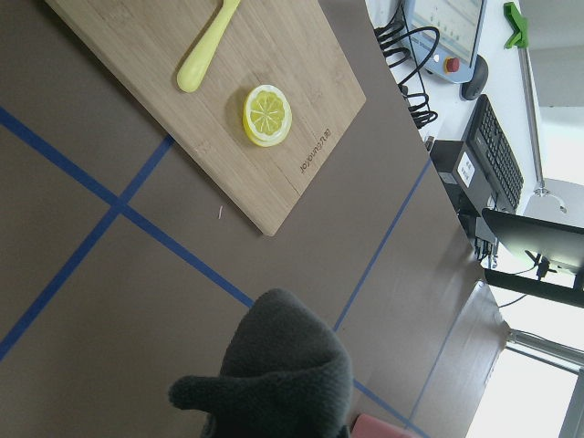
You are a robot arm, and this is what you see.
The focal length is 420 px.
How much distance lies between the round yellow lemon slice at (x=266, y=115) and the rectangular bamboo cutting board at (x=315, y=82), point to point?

About 10.1 centimetres

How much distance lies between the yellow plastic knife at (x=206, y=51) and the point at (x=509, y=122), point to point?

About 111.1 centimetres

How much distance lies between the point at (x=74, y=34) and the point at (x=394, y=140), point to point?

About 47.4 centimetres

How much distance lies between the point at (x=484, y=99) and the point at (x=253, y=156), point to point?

About 82.8 centimetres

